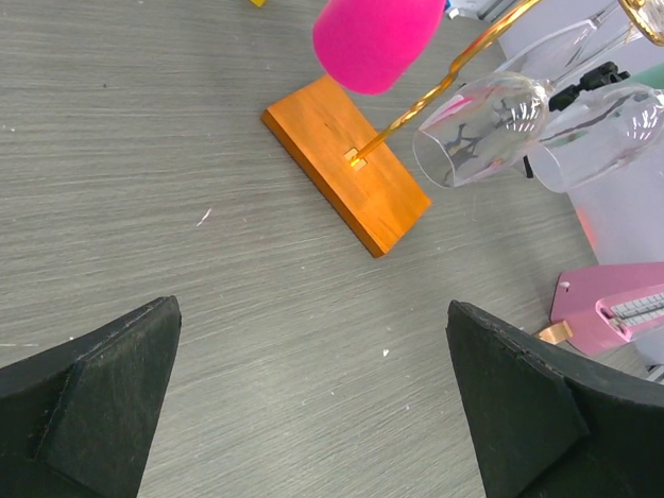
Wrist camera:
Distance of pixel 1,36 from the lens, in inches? Roughly 15.8 inches.
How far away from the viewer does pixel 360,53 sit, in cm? It's 34.4 centimetres away.
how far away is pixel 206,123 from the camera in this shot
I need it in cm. The depth is 48.5 centimetres.
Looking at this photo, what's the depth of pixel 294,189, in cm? Pixel 294,189 sits about 51.6 centimetres away.
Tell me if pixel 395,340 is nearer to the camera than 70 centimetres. yes
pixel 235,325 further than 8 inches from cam yes
